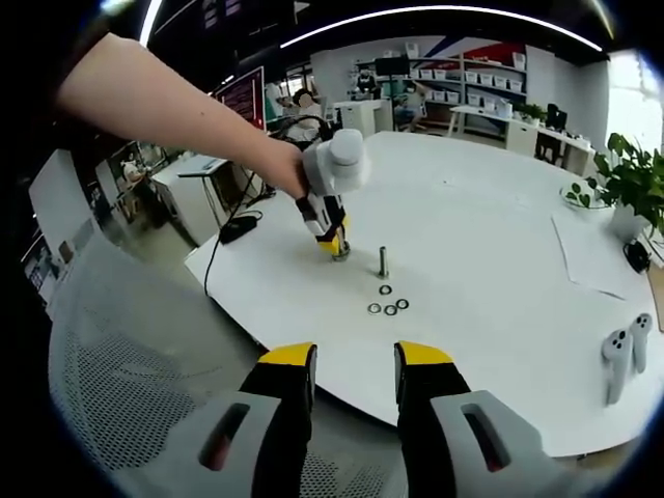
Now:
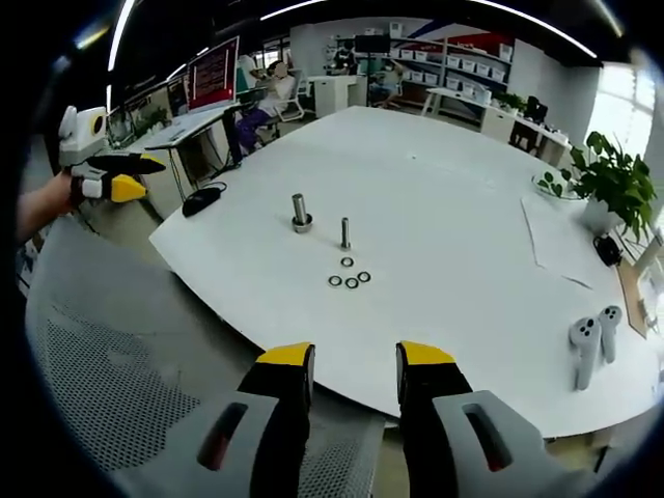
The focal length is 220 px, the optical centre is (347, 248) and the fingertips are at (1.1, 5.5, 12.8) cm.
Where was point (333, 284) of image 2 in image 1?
[372, 312]
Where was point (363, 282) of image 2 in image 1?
[402, 309]
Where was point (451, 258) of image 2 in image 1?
[486, 281]
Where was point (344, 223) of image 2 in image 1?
[382, 252]
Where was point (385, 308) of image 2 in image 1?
[423, 334]
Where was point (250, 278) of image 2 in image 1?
[289, 306]
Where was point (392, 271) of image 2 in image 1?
[429, 296]
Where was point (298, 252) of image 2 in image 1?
[337, 281]
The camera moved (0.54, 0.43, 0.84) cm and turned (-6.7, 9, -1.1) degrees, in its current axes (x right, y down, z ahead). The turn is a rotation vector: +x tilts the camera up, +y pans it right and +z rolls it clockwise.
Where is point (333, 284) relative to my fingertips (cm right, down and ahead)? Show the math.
Same point in image 1: (372, 312)
Lens distortion: small
Without the rotation = (372, 312) rotated by (6.7, -9, 1.1) degrees = (336, 285)
Disparity in x = 336 − 333 = 3 px, too small to triangulate
Depth ≈ 30.3 cm
Right of the camera = (x − centre x) × depth / focal length = (333 − 347) × 30.3 / 220 = -1.9 cm
Down from the camera = (y − centre y) × depth / focal length = (284 − 248) × 30.3 / 220 = 5.0 cm
From the fingertips = (right, down, depth) − fingertips = (-1.9, 5.0, 30.3) − (1.1, 5.5, 12.8) = (-3.0, -0.5, 17.5) cm
Is that point where the fingertips would close? no
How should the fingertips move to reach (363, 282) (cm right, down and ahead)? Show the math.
Same point in image 1: (402, 309)
Lens distortion: small
Without the rotation = (402, 309) rotated by (6.7, -9, 1.1) degrees = (365, 281)
Disparity in x = 365 − 363 = 2 px, too small to triangulate
Depth ≈ 30.5 cm
Right of the camera = (x − centre x) × depth / focal length = (363 − 347) × 30.5 / 220 = 2.2 cm
Down from the camera = (y − centre y) × depth / focal length = (282 − 248) × 30.5 / 220 = 4.7 cm
From the fingertips = (right, down, depth) − fingertips = (2.2, 4.7, 30.5) − (1.1, 5.5, 12.8) = (1.1, -0.8, 17.7) cm
Is that point where the fingertips would close? no
